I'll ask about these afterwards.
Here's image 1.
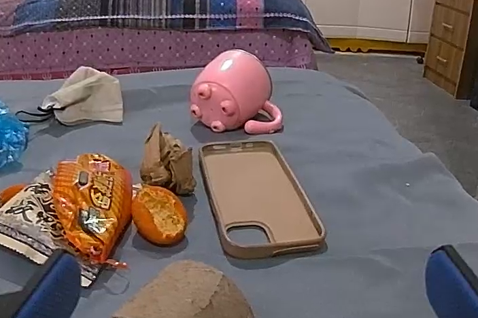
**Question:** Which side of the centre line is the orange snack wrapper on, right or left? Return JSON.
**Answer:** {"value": "left"}

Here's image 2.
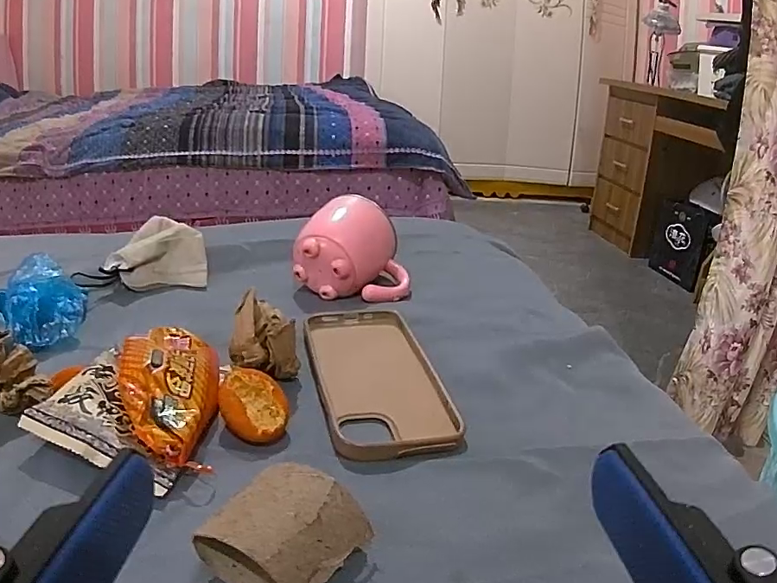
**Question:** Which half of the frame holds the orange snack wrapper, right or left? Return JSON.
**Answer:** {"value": "left"}

